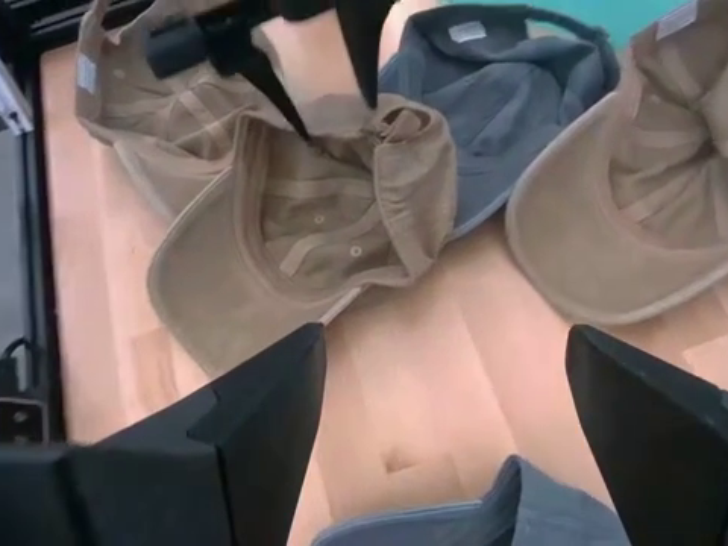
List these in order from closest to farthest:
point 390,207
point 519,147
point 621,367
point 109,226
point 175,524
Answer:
1. point 175,524
2. point 621,367
3. point 390,207
4. point 519,147
5. point 109,226

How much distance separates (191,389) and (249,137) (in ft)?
0.695

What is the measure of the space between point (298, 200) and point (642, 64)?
31.7 centimetres

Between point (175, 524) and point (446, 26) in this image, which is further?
point (446, 26)

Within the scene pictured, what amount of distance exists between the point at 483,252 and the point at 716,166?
0.659 feet

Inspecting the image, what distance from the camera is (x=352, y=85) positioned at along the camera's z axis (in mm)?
503

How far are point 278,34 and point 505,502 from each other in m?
0.509

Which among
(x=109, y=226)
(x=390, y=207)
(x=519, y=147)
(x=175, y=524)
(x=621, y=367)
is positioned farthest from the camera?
(x=109, y=226)

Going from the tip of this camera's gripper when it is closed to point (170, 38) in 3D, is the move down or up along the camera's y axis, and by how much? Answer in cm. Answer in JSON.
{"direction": "up", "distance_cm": 14.2}

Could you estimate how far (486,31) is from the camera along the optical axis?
460 millimetres

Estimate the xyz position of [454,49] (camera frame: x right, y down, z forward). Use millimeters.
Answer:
(86, -212, 459)

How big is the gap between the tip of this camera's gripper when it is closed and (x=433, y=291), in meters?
0.299

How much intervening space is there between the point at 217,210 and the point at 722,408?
1.299 feet

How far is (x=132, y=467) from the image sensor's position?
0.044 meters

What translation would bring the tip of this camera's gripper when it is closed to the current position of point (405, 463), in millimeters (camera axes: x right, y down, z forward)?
(12, 122, 254)

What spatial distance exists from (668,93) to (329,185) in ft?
1.014

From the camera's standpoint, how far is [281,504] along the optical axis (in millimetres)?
81

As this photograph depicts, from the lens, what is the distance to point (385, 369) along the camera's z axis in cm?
38.9

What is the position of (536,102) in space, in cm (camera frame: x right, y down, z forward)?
(15.4, -15.3, 42.8)

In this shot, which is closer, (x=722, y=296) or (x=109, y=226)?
(x=722, y=296)

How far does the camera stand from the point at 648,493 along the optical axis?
0.075 m

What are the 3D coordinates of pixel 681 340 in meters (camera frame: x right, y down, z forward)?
(0.241, 0.051, 0.355)

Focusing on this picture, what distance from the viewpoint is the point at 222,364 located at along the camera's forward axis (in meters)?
0.412

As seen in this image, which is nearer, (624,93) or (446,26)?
(624,93)

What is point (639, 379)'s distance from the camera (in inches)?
3.00

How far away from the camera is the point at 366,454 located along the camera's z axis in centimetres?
36.9

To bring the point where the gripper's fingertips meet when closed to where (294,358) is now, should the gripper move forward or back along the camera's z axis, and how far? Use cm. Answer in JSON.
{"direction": "back", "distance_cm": 2.2}
